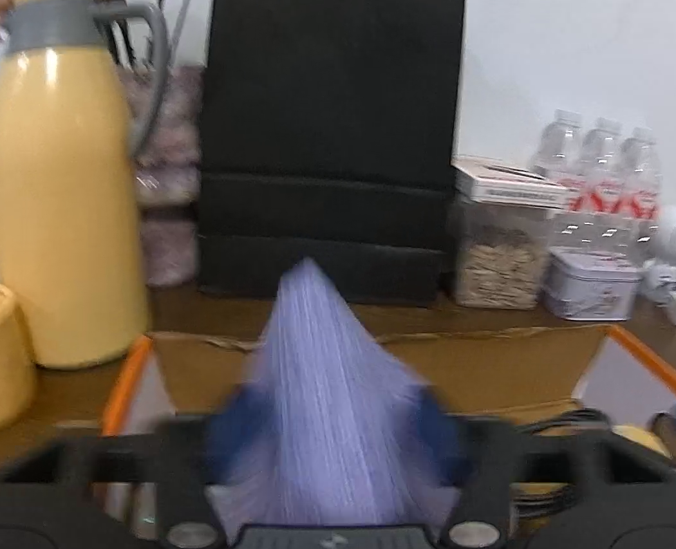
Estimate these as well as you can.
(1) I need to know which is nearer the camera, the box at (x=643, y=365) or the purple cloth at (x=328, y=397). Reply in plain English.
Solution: Closer: the purple cloth
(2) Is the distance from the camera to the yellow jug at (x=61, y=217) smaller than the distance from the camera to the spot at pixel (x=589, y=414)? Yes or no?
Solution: no
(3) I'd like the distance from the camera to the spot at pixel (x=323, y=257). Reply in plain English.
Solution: It's 0.486 m away.
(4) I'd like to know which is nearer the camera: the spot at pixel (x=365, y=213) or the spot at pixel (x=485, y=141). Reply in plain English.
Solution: The spot at pixel (x=365, y=213) is closer to the camera.
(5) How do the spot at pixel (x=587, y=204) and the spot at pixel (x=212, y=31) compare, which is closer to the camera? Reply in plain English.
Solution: The spot at pixel (x=212, y=31) is closer to the camera.
